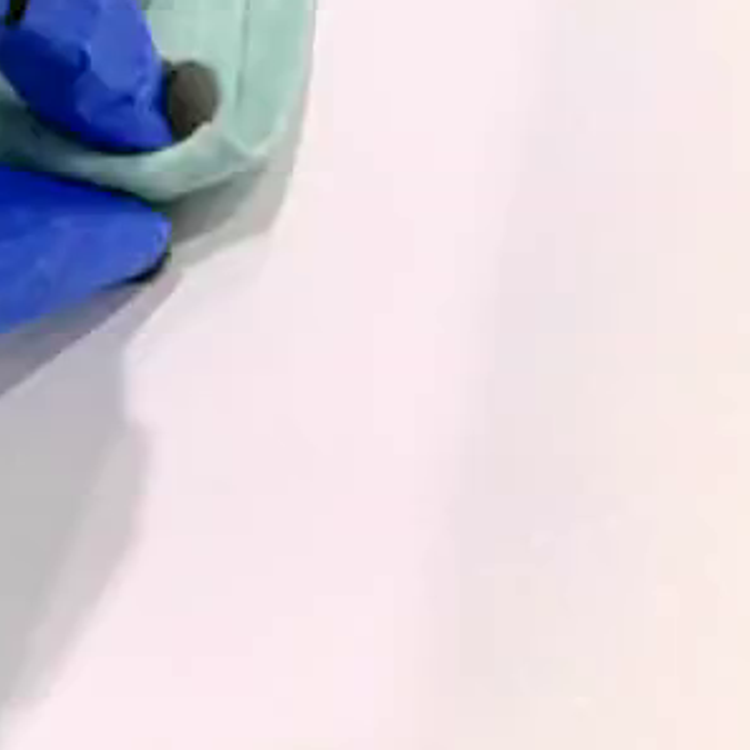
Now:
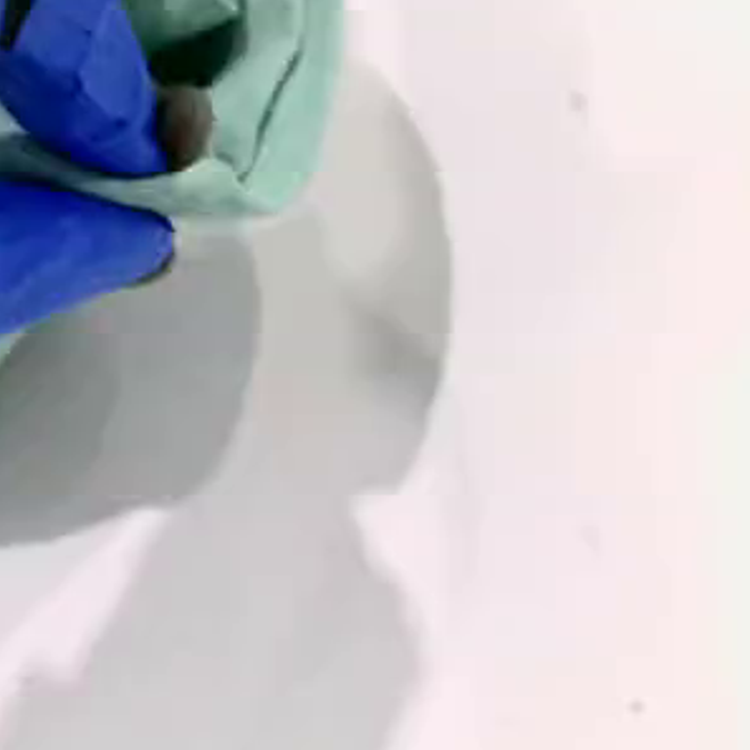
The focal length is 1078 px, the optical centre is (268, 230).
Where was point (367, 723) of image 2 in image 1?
out of view
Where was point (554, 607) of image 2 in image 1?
out of view
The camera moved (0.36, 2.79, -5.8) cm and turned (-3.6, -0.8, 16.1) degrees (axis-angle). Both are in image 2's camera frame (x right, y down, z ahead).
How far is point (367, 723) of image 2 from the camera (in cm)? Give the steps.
Match in image 1: out of view, so can't triangulate
Depth: about 15.7 cm
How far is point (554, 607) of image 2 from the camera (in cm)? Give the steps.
Match in image 1: out of view, so can't triangulate
Depth: about 15.1 cm
